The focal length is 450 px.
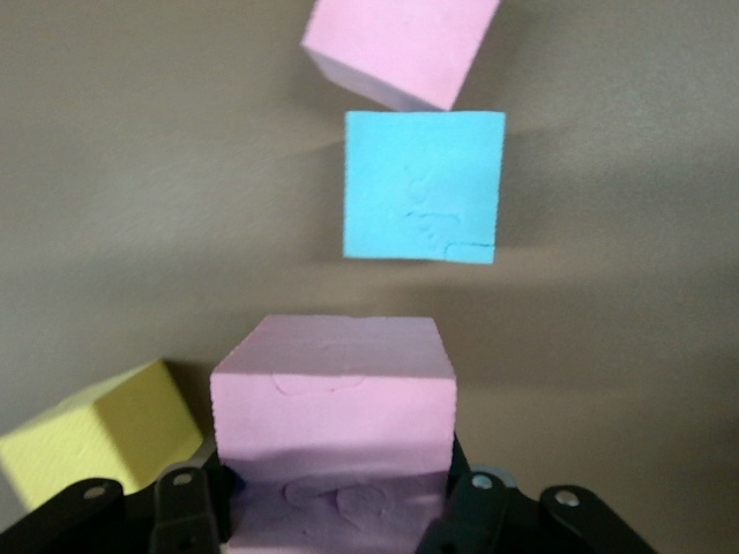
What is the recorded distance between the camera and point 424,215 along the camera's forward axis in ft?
0.593

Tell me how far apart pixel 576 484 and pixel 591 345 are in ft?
0.278

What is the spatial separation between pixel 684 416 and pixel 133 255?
32.4cm

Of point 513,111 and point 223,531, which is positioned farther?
point 513,111

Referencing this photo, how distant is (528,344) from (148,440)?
0.689 ft

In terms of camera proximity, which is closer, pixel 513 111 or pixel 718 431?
pixel 513 111

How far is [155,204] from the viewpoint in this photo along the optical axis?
25.1 centimetres

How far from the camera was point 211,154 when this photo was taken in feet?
0.795

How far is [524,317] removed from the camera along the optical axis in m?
0.243

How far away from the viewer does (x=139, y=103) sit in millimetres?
241

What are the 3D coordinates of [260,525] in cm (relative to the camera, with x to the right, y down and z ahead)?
(-3.1, 6.7, 12.3)

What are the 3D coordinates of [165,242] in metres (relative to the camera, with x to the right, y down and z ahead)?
(-0.118, -0.022, 0.255)

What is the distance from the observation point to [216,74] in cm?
23.4

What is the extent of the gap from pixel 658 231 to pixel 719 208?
0.100 ft

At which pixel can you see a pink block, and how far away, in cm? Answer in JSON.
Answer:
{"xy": [333, 398], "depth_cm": 11.5}

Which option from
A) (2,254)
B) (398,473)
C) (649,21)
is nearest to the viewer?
(398,473)

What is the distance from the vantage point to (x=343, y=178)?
23.8cm

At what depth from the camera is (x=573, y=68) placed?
21.8 centimetres
